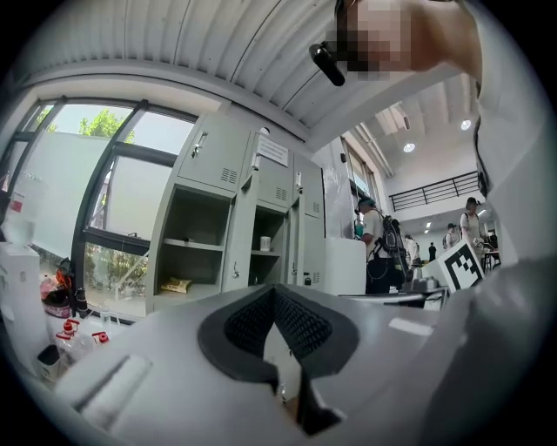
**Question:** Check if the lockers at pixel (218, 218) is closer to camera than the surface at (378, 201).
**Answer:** Yep

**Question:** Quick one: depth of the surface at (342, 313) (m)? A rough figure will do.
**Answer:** 0.06 metres.

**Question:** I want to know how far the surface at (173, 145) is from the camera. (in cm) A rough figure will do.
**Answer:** The depth is 105 centimetres.

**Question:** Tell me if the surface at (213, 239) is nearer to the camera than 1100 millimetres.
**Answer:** Yep

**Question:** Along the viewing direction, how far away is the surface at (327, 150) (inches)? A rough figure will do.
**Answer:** I'd estimate 86 inches.

